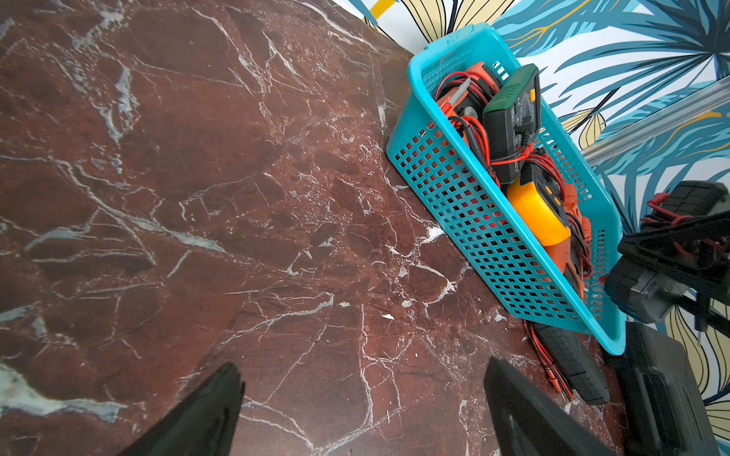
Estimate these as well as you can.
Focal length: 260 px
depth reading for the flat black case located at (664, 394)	403 mm
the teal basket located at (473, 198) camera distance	264 mm
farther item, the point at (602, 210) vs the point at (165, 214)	the point at (602, 210)
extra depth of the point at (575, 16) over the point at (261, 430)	245 mm
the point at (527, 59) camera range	488 mm
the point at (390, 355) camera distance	247 mm
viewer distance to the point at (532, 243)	238 mm
